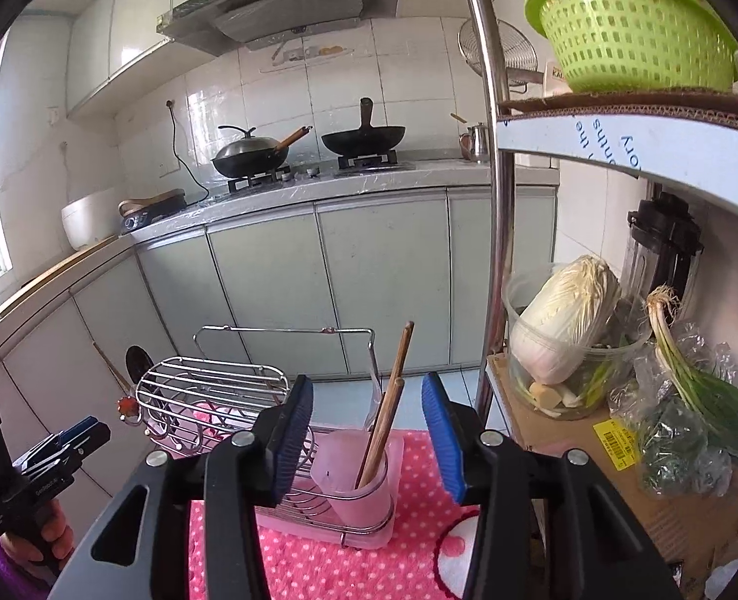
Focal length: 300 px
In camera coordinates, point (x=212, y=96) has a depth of 1123 millimetres.
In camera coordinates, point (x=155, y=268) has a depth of 965 millimetres.
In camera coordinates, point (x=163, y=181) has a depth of 1318 millimetres.
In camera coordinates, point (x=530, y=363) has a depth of 347 millimetres.
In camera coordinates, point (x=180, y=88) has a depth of 1079 millimetres.
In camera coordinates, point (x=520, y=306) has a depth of 417 millimetres.
